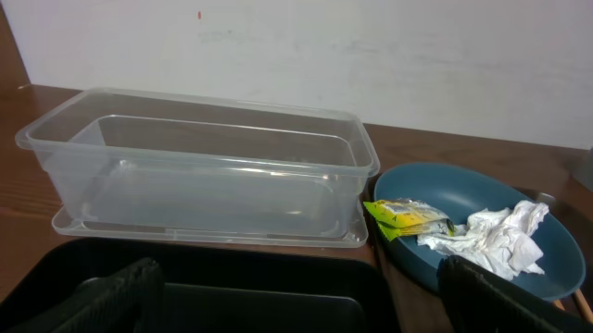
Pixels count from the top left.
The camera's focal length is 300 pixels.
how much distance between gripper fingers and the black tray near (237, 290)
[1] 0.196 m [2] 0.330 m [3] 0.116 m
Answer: 1
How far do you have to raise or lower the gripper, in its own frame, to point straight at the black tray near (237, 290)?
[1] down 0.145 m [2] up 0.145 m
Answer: 1
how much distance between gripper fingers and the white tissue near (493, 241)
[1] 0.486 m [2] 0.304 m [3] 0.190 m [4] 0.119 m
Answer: 2
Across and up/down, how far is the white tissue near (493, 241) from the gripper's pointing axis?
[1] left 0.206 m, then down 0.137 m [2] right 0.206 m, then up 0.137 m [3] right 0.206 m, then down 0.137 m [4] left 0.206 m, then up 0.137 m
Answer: 3
